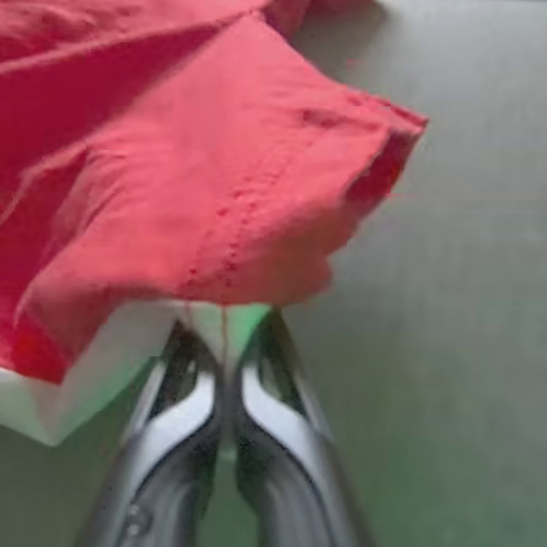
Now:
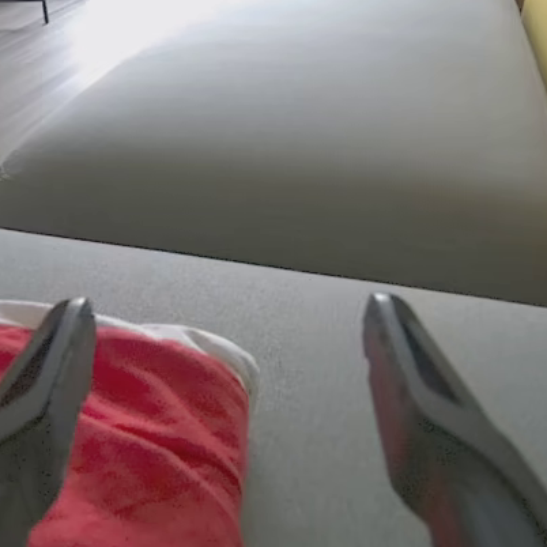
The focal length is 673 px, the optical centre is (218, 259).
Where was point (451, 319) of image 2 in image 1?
[449, 26]
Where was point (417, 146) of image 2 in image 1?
out of view
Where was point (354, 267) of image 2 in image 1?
out of view
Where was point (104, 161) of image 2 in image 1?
out of view
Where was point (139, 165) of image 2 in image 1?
out of view
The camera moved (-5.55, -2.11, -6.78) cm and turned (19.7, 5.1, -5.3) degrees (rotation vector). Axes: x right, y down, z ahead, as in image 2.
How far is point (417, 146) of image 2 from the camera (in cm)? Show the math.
Match in image 1: out of view, so can't triangulate
Depth by eye ≈ 61.1 cm
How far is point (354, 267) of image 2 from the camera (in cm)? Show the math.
Match in image 1: out of view, so can't triangulate
Depth by eye ≈ 56.9 cm
